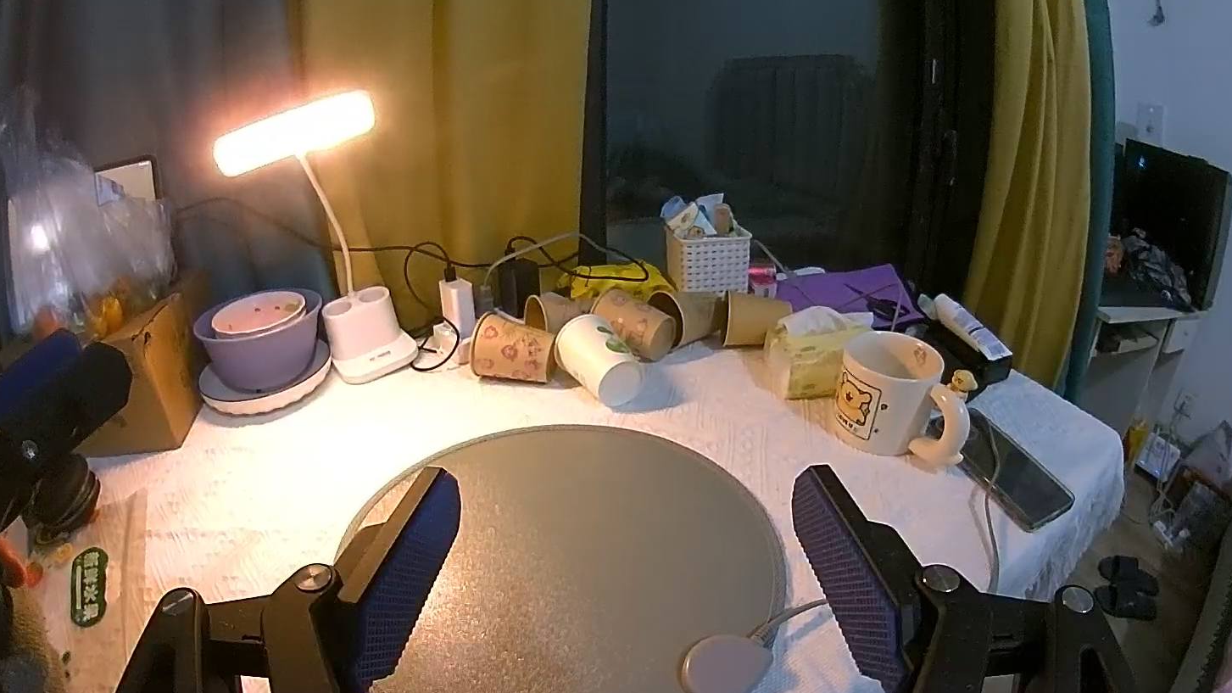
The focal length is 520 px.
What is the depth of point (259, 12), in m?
0.392
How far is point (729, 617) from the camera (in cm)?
28.2
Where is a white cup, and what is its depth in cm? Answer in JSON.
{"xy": [592, 351], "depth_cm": 51.1}
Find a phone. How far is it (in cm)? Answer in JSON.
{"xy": [1021, 485], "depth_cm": 34.5}
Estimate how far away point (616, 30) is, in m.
0.726
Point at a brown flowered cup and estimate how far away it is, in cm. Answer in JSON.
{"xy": [512, 351], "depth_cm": 53.5}
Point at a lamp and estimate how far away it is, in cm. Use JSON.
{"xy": [370, 343], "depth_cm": 57.3}
